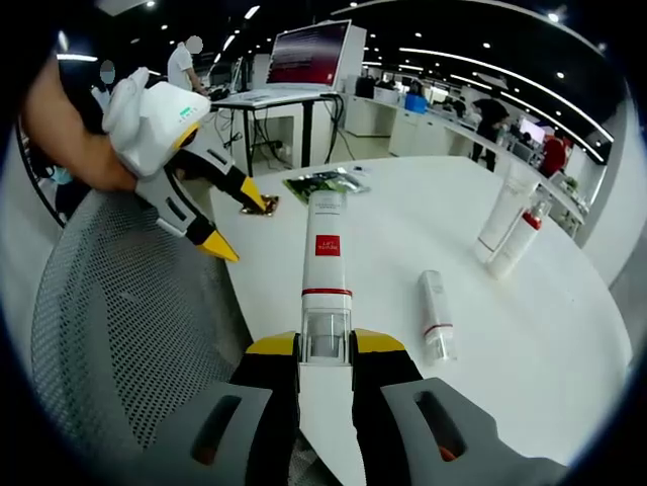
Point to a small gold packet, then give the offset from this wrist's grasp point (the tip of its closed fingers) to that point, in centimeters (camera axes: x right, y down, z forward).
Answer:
(257, 207), offset (-8.9, -9.2, 10.8)

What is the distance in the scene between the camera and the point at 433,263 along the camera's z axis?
0.977 ft

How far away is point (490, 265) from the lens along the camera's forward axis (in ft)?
0.947

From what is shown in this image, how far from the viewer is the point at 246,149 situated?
4.731 feet

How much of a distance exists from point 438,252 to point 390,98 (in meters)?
3.385

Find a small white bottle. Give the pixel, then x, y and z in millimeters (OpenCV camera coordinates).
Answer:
(437,314), at (122, 82, 201)

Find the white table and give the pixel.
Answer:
(566, 334)

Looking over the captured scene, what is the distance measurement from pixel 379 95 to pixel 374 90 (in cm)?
14.2

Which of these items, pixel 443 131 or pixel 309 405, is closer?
pixel 309 405

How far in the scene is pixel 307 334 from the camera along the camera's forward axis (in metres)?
0.106

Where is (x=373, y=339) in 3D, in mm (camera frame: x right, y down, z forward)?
(23, 47, 91)

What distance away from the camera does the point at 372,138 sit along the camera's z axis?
350.3 cm

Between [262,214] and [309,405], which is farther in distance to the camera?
[262,214]

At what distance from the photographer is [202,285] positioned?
0.238m

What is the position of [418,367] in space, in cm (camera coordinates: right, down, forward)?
(9.8, 13.5, 18.2)

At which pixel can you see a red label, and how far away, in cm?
(328,245), 13.3 cm

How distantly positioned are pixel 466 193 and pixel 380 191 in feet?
0.989

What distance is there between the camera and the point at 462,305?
0.242 m

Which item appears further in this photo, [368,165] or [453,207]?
[368,165]

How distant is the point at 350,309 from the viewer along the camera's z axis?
0.114m

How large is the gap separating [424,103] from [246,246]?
3.247 metres
